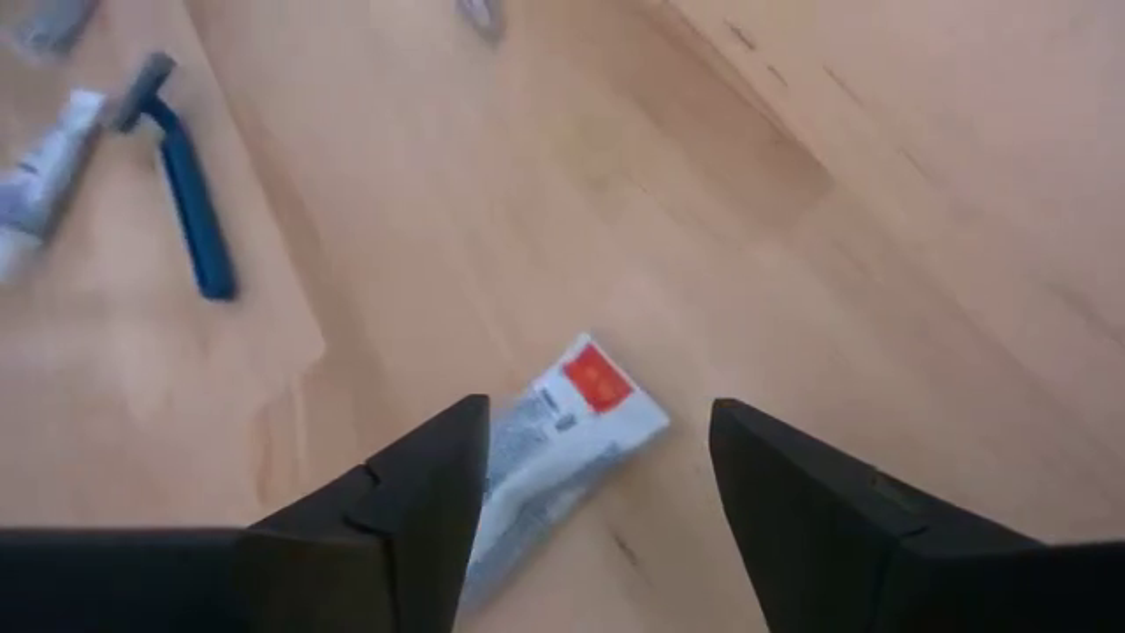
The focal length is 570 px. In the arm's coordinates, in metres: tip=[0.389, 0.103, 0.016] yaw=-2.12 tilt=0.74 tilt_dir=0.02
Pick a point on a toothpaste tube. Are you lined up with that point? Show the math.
Toothpaste tube: at (584, 419)
Going straight down, the gripper lands at: (639, 420)
Offset right in the picture ≈ -0.014 m
Offset up in the picture ≈ 0.000 m
Picture right, in the arm's axes = (cos(yaw), sin(yaw)) = (cos(-2.12), sin(-2.12)) = (-0.522, -0.853)
Picture up, in the arm's axes = (-sin(yaw), cos(yaw)) = (0.853, -0.522)
Move = offset right · picture right + offset up · picture up = -0.014 · (-0.522, -0.853) + 0.000 · (0.853, -0.522) = (0.007, 0.012) m
Target = tip + move = (0.389, 0.103) + (0.007, 0.012) = (0.396, 0.115) m
Distance to move = √(0.007² + 0.012²) = 0.014 m
Lined up (within 0.02 m)? 0.014 < 0.02, so yes
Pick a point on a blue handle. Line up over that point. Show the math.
Blue handle: at (213, 266)
Going straight down, the gripper lands at: (639, 420)
Offset right in the picture ≈ -0.156 m
Offset up in the picture ≈ 0.057 m
Picture right, in the arm's axes = (cos(yaw), sin(yaw)) = (cos(-2.12), sin(-2.12)) = (-0.522, -0.853)
Picture up, in the arm's axes = (-sin(yaw), cos(yaw)) = (0.853, -0.522)
Move = offset right · picture right + offset up · picture up = -0.156 · (-0.522, -0.853) + 0.057 · (0.853, -0.522) = (0.130, 0.103) m
Target = tip + move = (0.389, 0.103) + (0.130, 0.103) = (0.519, 0.206) m
Distance to move = √(0.130² + 0.103²) = 0.166 m
Lined up to begin with (within 0.02 m)? 0.166 ≥ 0.02, so no
